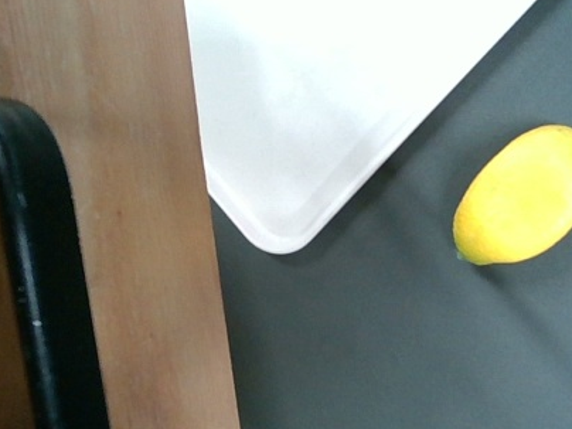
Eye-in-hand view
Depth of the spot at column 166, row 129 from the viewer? Somewhere near 0.194 m.
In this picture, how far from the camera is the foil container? I don't see the foil container anywhere in the frame.
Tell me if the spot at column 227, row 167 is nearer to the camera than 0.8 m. Yes.
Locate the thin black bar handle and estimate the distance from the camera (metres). column 44, row 346, 0.099 m
